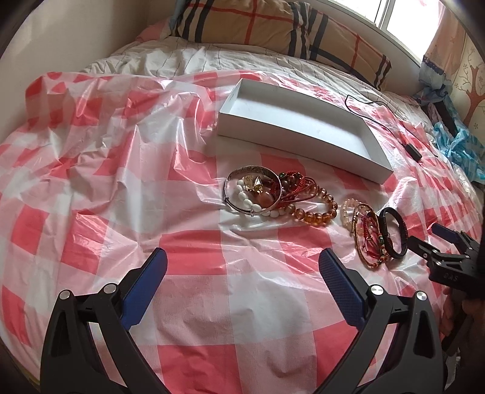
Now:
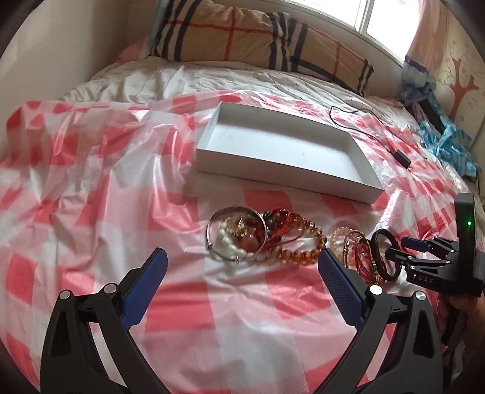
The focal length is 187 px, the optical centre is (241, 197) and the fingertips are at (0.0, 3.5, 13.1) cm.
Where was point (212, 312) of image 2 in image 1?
[224, 259]
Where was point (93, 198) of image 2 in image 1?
[115, 153]
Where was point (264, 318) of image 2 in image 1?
[275, 270]
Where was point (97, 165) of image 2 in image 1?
[120, 124]
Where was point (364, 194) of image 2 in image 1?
[374, 173]
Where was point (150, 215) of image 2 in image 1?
[171, 167]
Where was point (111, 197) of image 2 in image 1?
[134, 149]
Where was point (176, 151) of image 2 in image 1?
[198, 117]
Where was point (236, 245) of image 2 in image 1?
[251, 200]
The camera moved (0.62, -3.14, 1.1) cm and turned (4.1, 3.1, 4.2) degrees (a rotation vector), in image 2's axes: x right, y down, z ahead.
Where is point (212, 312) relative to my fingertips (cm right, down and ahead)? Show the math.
Match in image 1: (224, 259)
Lens distortion: too large to triangulate
Depth ~ 13.0 cm
Right of the camera ~ -2.3 cm
Down from the camera ~ 9.3 cm
Offset = (right, down, depth) - fingertips = (-2.3, 9.3, 13.0) - (0.0, 3.5, 13.1) = (-2.3, 5.8, -0.1) cm
Would the fingertips close on that exact spot? no
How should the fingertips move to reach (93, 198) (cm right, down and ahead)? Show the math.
Match in image 1: (115, 153)
Lens distortion: too large to triangulate
Depth ~ 16.9 cm
Right of the camera ~ -17.2 cm
Down from the camera ~ 0.2 cm
Offset = (right, down, depth) - fingertips = (-17.2, 0.2, 16.9) - (0.0, 3.5, 13.1) = (-17.2, -3.3, 3.8) cm
Would the fingertips close on that exact spot? no
